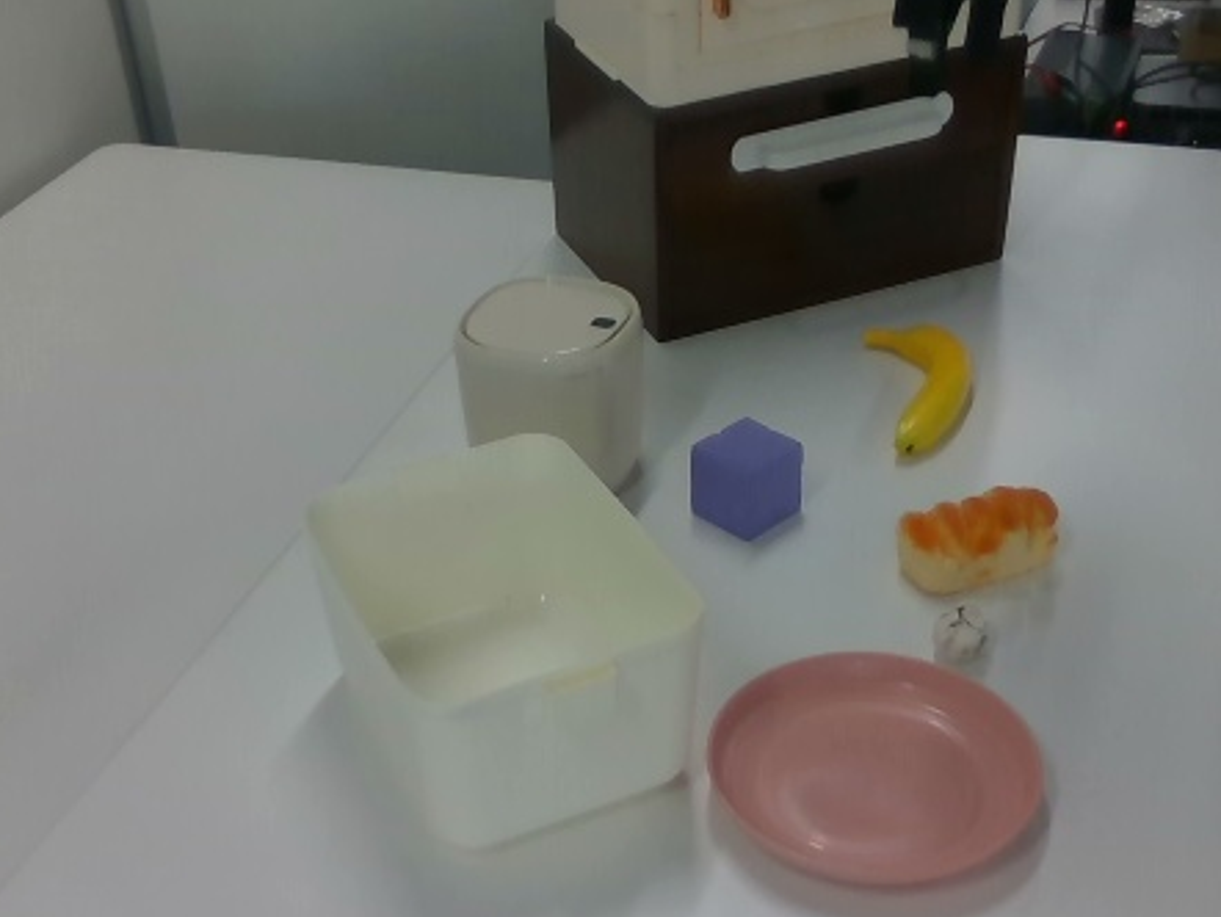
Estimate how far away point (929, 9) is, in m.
0.991
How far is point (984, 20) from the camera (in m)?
1.095
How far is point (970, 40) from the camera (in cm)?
110.7
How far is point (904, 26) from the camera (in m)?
1.004
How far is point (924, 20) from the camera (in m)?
0.995
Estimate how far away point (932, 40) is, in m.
1.018
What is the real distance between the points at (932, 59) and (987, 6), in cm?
9.5
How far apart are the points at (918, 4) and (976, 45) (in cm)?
10.5
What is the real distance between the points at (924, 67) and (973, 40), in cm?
10.1
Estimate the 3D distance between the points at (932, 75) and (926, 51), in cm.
1.9
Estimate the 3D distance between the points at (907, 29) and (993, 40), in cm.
12.3
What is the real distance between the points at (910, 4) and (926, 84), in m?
0.051
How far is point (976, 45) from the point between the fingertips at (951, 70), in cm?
4.3
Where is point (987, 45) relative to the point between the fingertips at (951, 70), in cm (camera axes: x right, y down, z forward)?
2.9, -2.3, 2.3
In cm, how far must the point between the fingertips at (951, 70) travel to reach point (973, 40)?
4.4
